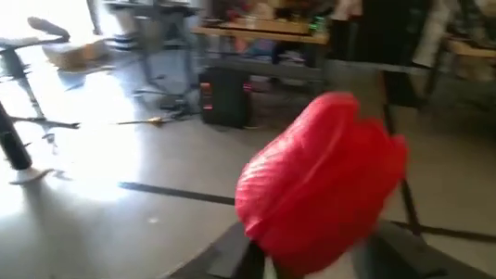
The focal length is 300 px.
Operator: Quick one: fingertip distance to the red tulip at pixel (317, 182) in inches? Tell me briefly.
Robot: 1.6 inches from the fingertips.
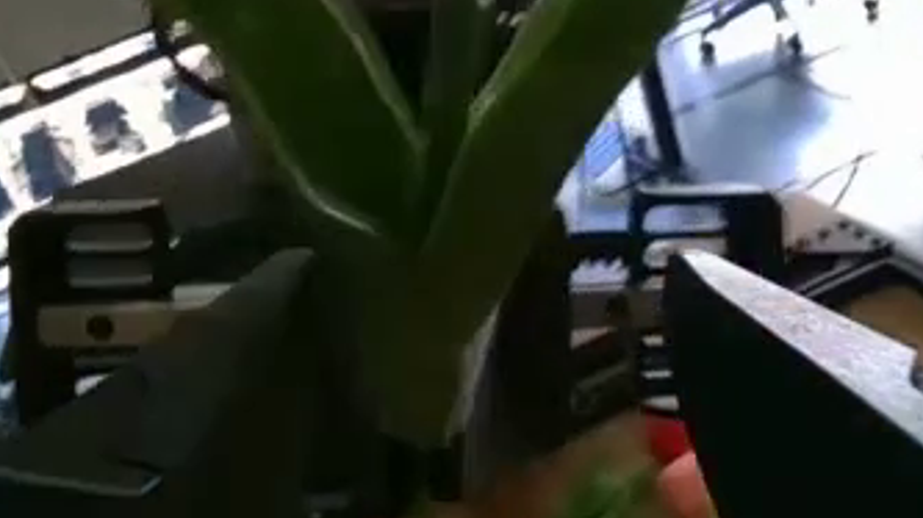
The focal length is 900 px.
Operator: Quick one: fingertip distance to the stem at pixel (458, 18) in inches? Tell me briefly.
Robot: 1.3 inches from the fingertips.
